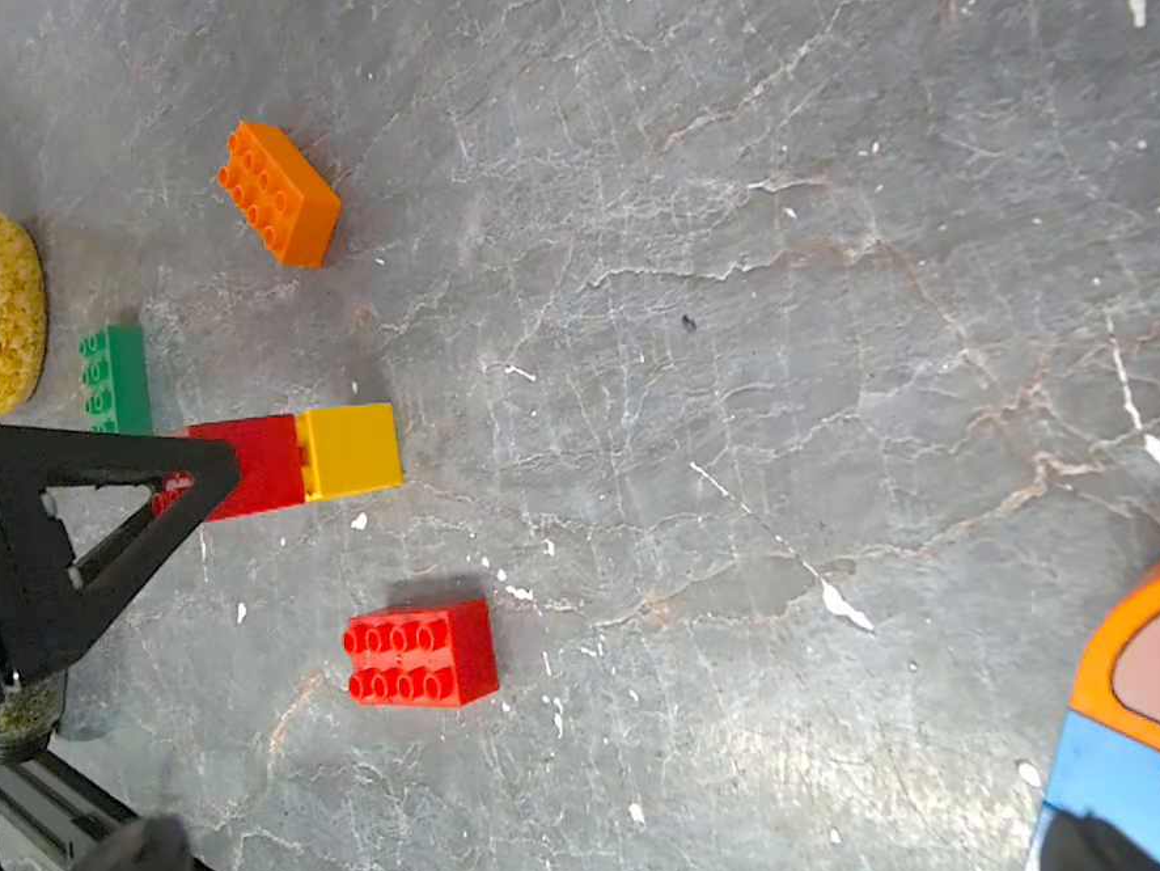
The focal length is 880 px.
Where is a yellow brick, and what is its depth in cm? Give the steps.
Pixel: (351, 439)
Endpoints: (301, 458), (397, 444)
Size in the image = sqrt((397 - 301)**2 + (458 - 444)**2) = 97 px
Real size ~ 3.7 cm
Depth = focal length * real size / size in the image = 880 * 3.7 / 97 = 33.6 cm
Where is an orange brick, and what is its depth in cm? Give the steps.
Pixel: (282, 193)
Endpoints: (231, 137), (326, 249)
Size in the image = sqrt((326 - 231)**2 + (249 - 137)**2) = 147 px
Real size ~ 6.7 cm
Depth = focal length * real size / size in the image = 880 * 6.7 / 147 = 40.1 cm
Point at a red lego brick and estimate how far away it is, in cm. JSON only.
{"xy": [422, 656], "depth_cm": 32.2}
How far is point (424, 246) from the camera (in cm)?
34.3
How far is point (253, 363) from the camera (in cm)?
42.9
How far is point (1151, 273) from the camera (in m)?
0.189
